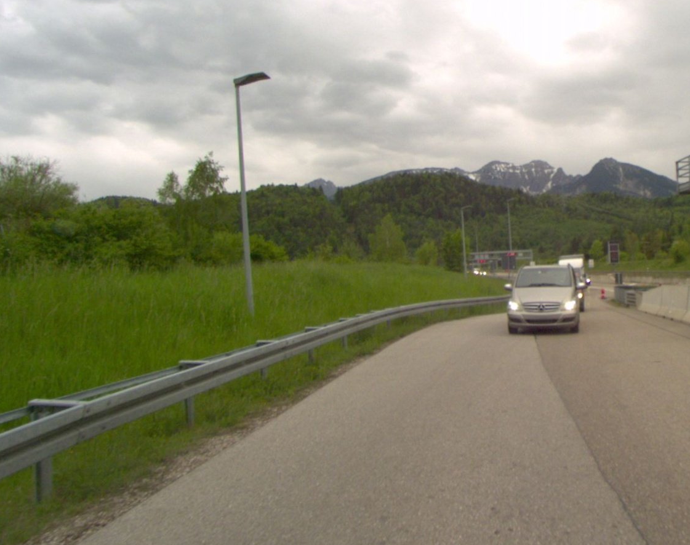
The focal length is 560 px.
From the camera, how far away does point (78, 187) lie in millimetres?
22389

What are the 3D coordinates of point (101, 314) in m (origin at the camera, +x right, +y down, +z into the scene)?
(-3.60, 0.68, 10.49)

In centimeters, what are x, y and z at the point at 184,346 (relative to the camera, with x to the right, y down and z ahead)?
(-225, 115, 972)

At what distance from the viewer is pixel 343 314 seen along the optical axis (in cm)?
1907

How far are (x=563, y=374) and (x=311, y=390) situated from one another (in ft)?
13.2

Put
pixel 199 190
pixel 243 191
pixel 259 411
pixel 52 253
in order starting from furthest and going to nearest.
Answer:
pixel 199 190, pixel 52 253, pixel 243 191, pixel 259 411

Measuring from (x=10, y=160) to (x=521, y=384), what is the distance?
18611mm

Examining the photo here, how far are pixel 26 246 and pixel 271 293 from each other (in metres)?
6.15

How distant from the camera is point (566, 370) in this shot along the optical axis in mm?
8902

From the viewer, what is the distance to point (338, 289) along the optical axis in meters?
21.2

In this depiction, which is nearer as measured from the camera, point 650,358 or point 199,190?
point 650,358

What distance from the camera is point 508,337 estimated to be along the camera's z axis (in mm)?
14361

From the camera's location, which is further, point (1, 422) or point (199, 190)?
point (199, 190)

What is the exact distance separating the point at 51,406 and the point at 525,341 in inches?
373

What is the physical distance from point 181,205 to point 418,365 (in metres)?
46.0

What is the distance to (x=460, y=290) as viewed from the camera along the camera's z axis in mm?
30950

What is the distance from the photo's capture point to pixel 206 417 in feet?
23.8

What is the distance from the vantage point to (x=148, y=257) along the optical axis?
22.6 metres

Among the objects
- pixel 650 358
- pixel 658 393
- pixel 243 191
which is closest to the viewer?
pixel 658 393

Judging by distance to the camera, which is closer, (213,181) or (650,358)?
(650,358)

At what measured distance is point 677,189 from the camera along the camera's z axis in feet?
64.6

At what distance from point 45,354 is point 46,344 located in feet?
1.79

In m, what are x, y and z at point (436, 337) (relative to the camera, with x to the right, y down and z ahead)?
(2.58, 1.79, 15.29)
